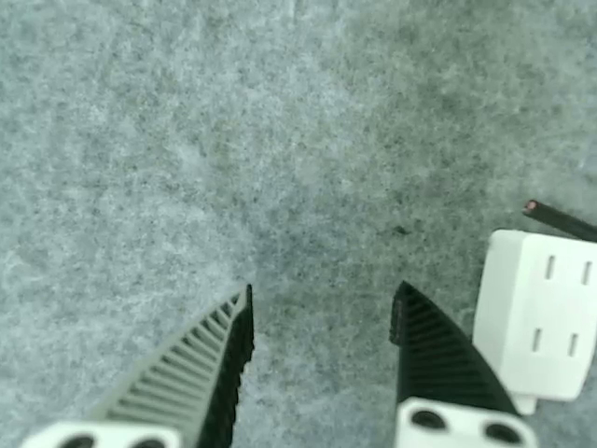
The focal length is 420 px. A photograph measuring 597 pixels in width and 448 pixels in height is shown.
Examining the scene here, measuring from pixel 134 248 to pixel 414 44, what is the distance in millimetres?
107

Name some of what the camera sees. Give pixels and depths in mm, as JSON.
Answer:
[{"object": "block", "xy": [546, 322], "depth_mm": 123}]

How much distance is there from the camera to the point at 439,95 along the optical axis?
0.437ft

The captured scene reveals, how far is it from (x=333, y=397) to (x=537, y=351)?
6.5 cm

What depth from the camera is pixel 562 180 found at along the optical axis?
0.140m

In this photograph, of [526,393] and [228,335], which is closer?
[228,335]

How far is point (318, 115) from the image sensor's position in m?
0.131

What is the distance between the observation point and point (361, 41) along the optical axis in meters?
0.129

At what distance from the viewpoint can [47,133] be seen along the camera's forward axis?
0.124 meters

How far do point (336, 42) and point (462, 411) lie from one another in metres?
0.105

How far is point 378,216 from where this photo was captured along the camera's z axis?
13.6cm

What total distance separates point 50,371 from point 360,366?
0.324 feet

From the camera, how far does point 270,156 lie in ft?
0.430

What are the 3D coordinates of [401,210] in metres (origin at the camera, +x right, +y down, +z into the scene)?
(0.034, -0.005, 0.137)

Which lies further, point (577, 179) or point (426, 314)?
point (577, 179)

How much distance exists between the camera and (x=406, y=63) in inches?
5.16

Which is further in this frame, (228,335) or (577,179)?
(577,179)

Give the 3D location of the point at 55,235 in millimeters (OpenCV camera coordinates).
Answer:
(-73, 3, 128)
